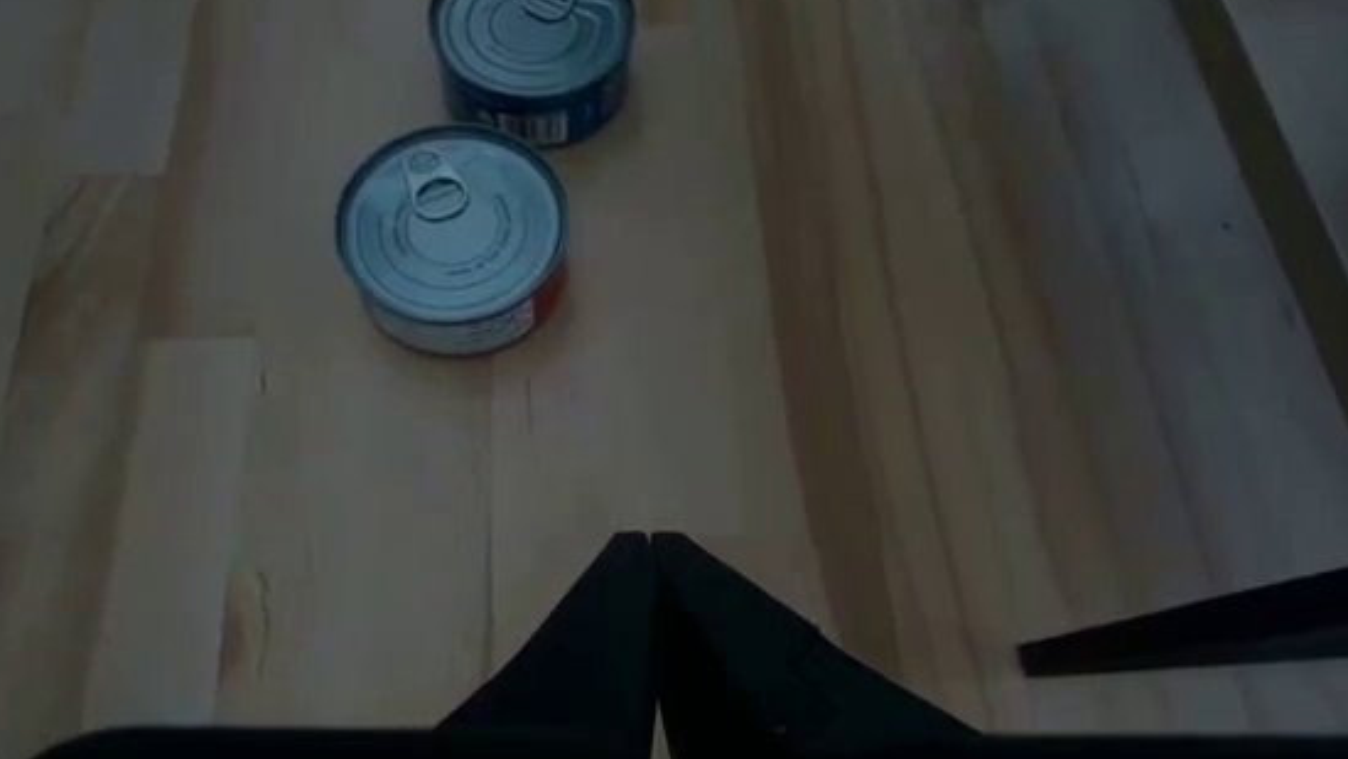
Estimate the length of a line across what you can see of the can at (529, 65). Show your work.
True size ≈ 7.5 cm
Endpoints: (443, 65), (627, 65)
Size in the image = 627 - 443 = 184 px
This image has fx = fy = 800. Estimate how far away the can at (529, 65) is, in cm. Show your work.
Depth = focal length · true size / size in the image = 800 · 7.5 / 184 = 32.6 cm
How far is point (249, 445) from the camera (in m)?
0.295
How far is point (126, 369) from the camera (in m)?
0.305
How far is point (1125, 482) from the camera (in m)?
0.296
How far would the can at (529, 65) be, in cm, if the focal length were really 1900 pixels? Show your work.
Depth = focal length · true size / size in the image = 1900 · 7.5 / 184 = 77.4 cm
